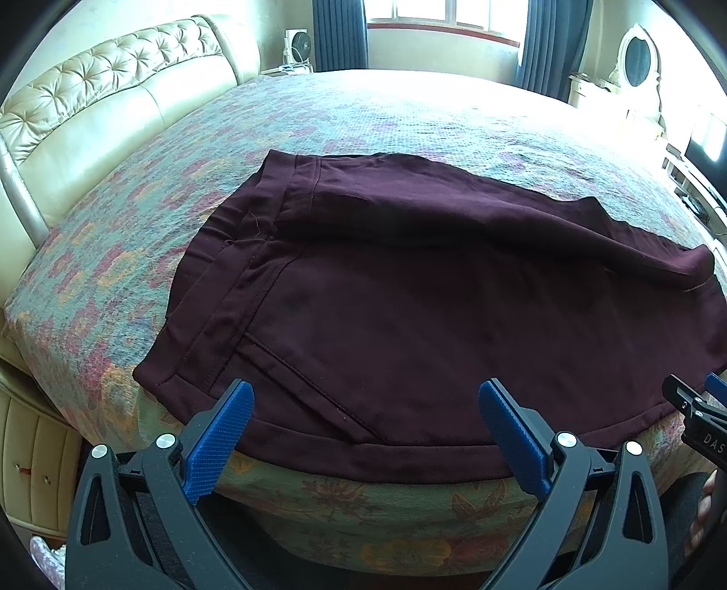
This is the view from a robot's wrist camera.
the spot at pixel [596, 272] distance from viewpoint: 8.6 inches
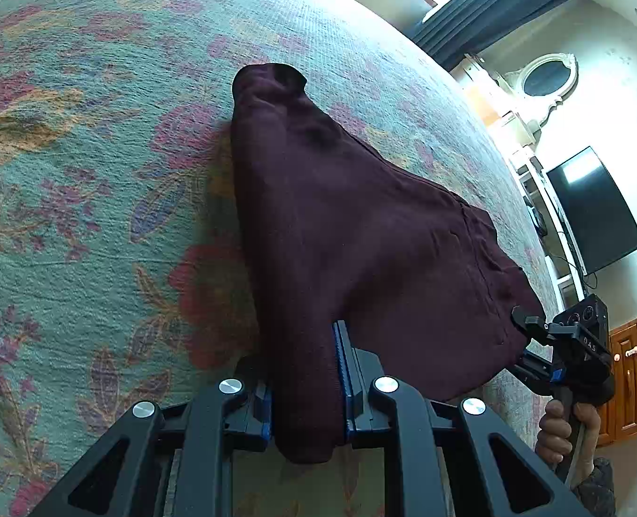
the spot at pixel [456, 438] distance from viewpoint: 2.3 inches
